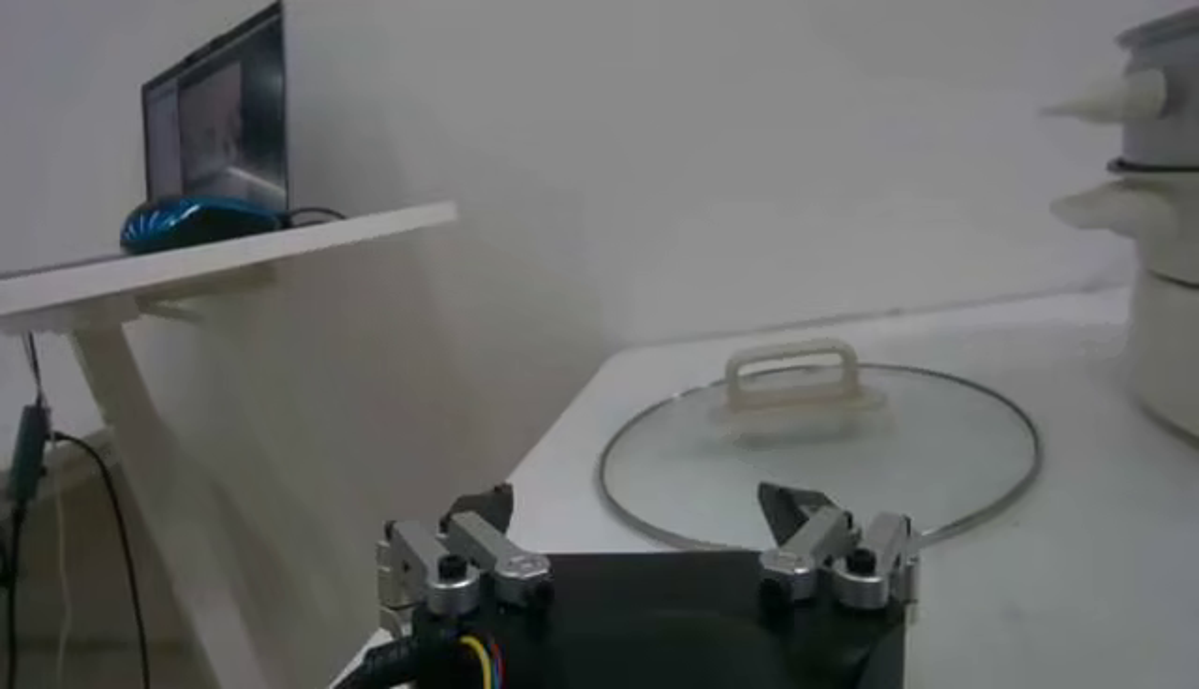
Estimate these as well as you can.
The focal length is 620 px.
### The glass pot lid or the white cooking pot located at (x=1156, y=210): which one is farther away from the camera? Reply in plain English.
When the glass pot lid and the white cooking pot located at (x=1156, y=210) are compared by camera distance, the farther is the glass pot lid.

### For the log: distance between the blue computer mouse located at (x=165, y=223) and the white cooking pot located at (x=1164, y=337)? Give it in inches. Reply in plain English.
Measured point to point, the blue computer mouse located at (x=165, y=223) and the white cooking pot located at (x=1164, y=337) are 23.0 in apart.

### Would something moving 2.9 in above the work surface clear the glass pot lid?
Yes

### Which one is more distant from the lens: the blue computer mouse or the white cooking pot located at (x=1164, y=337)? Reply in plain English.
Of the blue computer mouse and the white cooking pot located at (x=1164, y=337), the one sitting further away is the blue computer mouse.

